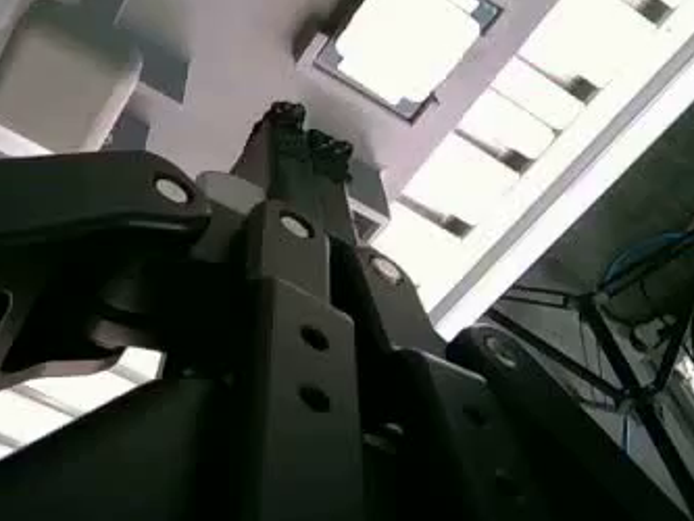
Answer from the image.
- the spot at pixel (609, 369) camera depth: 132.9 centimetres
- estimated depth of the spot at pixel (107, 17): 19.0 centimetres
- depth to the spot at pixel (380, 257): 13.3 centimetres
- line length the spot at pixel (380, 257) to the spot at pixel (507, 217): 26.4 centimetres
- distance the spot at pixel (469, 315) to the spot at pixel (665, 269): 109.6 centimetres
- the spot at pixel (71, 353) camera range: 10.8 centimetres
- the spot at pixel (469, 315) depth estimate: 41.8 centimetres
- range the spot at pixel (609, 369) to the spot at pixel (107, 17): 124.5 centimetres
